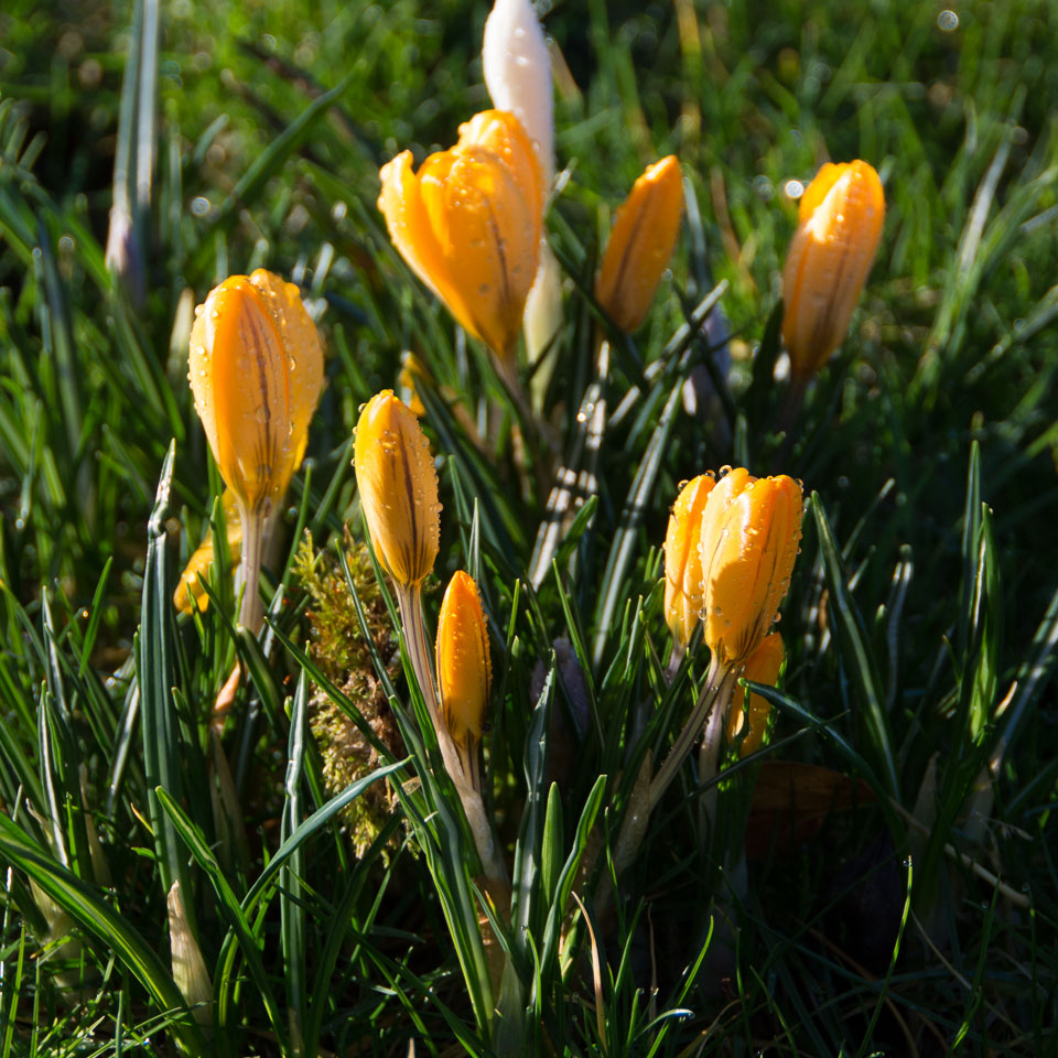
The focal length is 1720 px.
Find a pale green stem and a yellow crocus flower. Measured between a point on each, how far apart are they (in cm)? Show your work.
Pale green stem: at (714, 748), depth: about 27.8 cm
Yellow crocus flower: at (254, 400), depth: about 27.8 cm
Difference in the image plane: about 9.3 cm
Depth difference = 27.8 - 27.8 = 0.0 cm
Total distance = sqrt(difference in the image plane^2 + depth difference^2) = sqrt(9.3^2 + 0.0^2) = 9.3 cm
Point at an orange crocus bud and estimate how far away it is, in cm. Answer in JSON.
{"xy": [473, 223], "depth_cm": 30.3}
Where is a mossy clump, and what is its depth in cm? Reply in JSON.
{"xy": [353, 680], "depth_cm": 29.3}
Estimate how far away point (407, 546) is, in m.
0.264
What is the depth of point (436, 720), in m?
0.267
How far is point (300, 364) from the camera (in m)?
0.290
